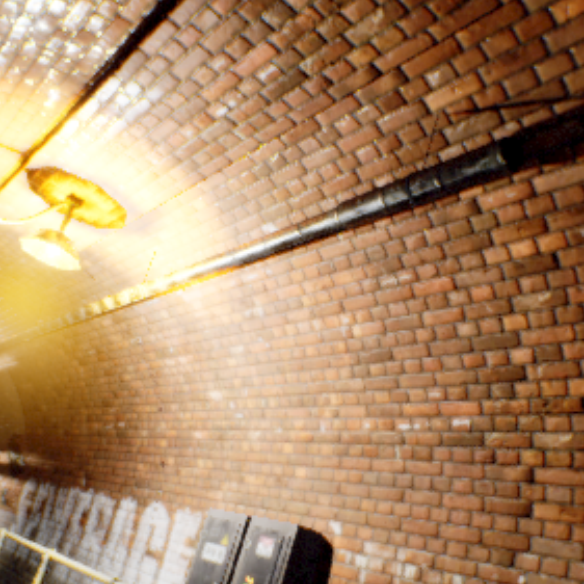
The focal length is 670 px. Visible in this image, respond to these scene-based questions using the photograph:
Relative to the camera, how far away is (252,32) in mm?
3201

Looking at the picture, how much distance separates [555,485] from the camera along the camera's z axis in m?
3.35

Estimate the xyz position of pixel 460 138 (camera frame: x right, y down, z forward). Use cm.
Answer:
(81, -71, 334)

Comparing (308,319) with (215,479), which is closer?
(308,319)

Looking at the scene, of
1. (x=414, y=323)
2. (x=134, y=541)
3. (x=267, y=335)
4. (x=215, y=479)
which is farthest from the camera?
(x=134, y=541)

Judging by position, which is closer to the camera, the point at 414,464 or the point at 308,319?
the point at 414,464

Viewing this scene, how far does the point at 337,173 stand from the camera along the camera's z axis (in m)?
3.95

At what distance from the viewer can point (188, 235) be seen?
5.27 metres

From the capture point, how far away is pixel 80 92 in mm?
4198

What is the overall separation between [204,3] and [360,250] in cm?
165

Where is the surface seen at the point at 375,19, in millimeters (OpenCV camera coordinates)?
(341, -1078, 2932)

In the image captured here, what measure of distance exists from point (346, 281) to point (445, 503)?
61.0 inches

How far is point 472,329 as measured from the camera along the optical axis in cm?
377

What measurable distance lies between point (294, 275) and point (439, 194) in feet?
6.06

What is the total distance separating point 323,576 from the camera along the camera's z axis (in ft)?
14.6

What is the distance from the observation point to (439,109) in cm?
331

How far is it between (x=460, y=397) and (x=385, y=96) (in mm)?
1717

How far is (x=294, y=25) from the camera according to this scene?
10.2 ft

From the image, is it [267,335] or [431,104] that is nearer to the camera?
[431,104]

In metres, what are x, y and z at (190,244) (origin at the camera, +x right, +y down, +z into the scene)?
(-0.79, -0.33, 5.33)

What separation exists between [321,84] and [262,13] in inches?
16.8

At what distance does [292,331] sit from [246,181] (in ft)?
3.87

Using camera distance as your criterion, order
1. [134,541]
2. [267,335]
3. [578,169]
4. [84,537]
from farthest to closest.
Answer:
[84,537] > [134,541] > [267,335] > [578,169]
